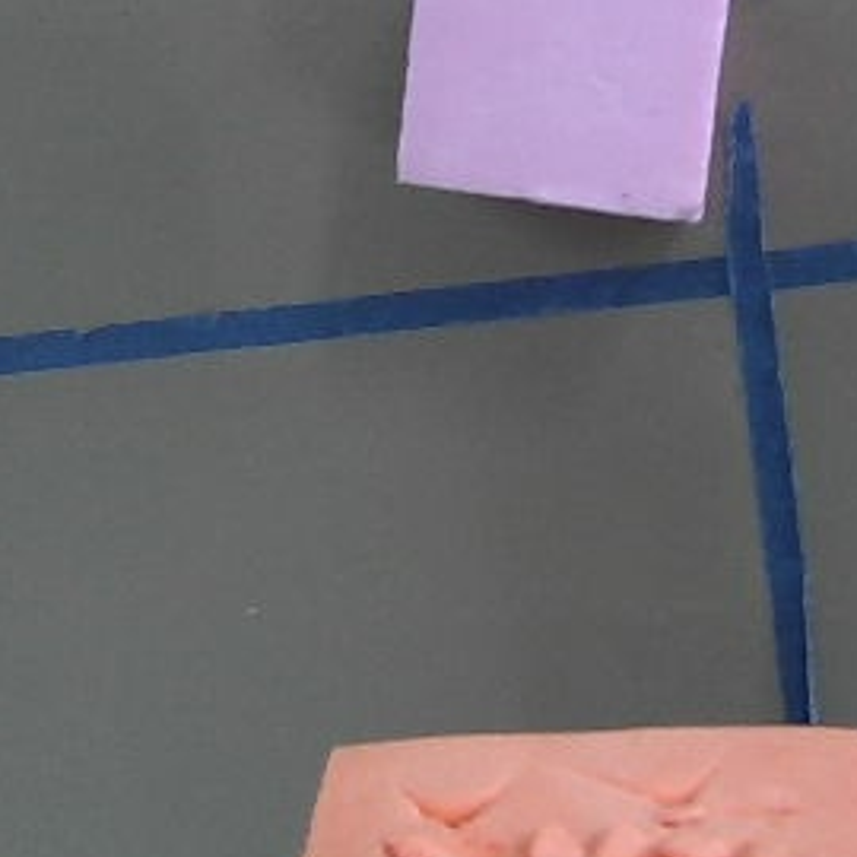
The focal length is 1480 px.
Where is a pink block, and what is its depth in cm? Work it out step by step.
Position in the image: (566, 42)
Opposite edges: (411, 36), (717, 72)
Size in the image = √((717 - 411)² + (72 - 36)²) = 308 px
True size ≈ 6.1 cm
Distance from the camera = focal length · true size / size in the image = 1480 · 6.1 / 308 = 29.3 cm
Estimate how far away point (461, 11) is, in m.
0.295
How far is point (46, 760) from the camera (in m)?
0.381
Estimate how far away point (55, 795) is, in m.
0.381
